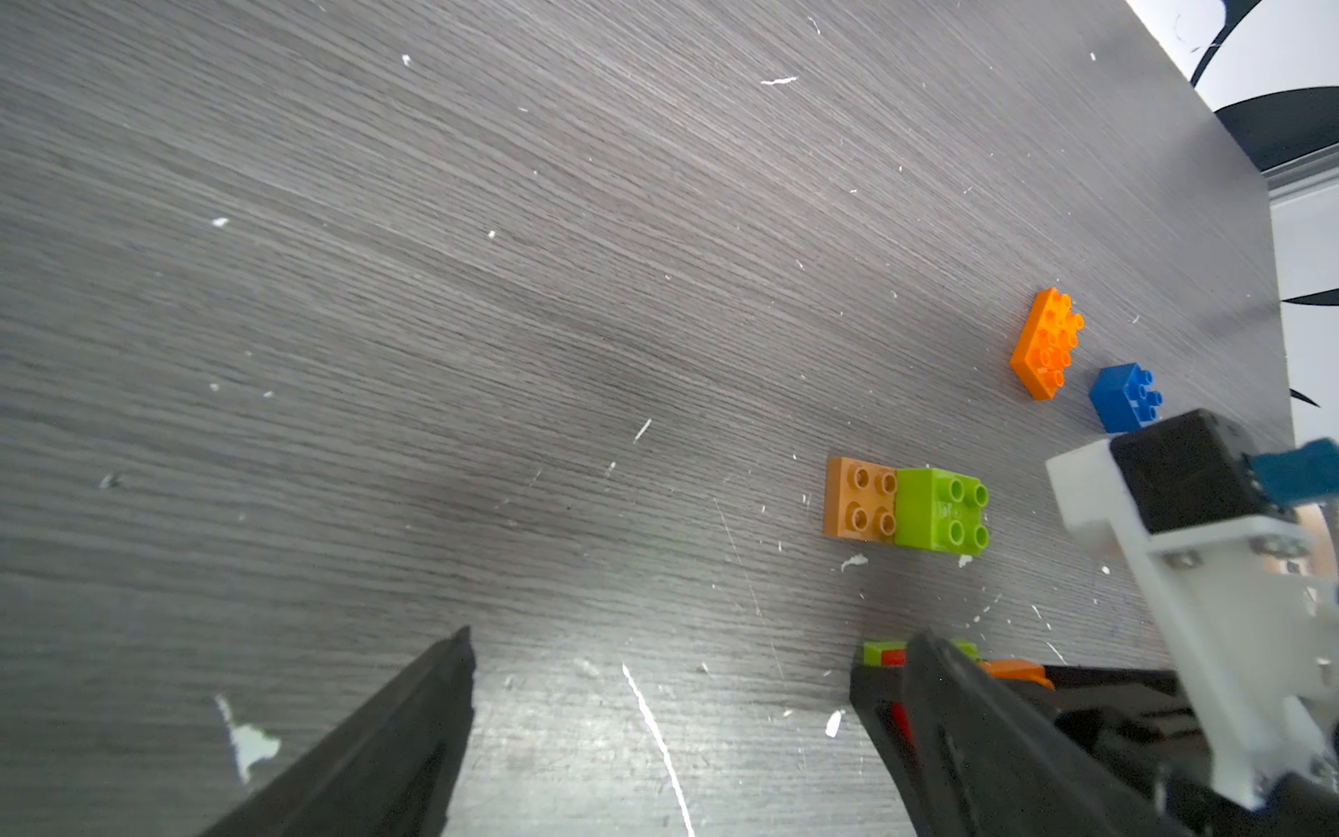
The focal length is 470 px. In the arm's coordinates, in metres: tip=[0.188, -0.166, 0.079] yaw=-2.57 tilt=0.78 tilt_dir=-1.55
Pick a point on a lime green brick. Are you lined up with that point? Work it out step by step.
Lime green brick: at (941, 501)
Where the gripper would land if lowered straight down: (584, 601)
Gap right in the image ≈ 0.143 m
Gap up in the image ≈ 0.030 m
Image right, in the arm's axes = (cos(yaw), sin(yaw)) = (cos(-2.57), sin(-2.57)) = (-0.841, -0.541)
Image up, in the arm's axes = (-sin(yaw), cos(yaw)) = (0.541, -0.841)
Move = gap right × image right + gap up × image up = 0.143 × (-0.841, -0.541) + 0.030 × (0.541, -0.841) = (-0.104, -0.103) m
New position = tip + move = (0.188, -0.166) + (-0.104, -0.103) = (0.084, -0.269) m
Distance to move = √((-0.104)² + (-0.103)²) = 0.146 m
Lined up (within 0.02 m)? 0.146 ≥ 0.02, so no
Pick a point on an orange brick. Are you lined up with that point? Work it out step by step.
Orange brick: at (1039, 361)
Where the gripper would land if lowered straight down: (584, 601)
Gap right in the image ≈ 0.262 m
Gap up in the image ≈ 0.104 m
Image right, in the arm's axes = (cos(yaw), sin(yaw)) = (cos(-2.57), sin(-2.57)) = (-0.841, -0.541)
Image up, in the arm's axes = (-sin(yaw), cos(yaw)) = (0.541, -0.841)
Move = gap right × image right + gap up × image up = 0.262 × (-0.841, -0.541) + 0.104 × (0.541, -0.841) = (-0.164, -0.229) m
New position = tip + move = (0.188, -0.166) + (-0.164, -0.229) = (0.024, -0.395) m
Distance to move = √((-0.164)² + (-0.229)²) = 0.282 m
Lined up (within 0.02 m)? 0.282 ≥ 0.02, so no
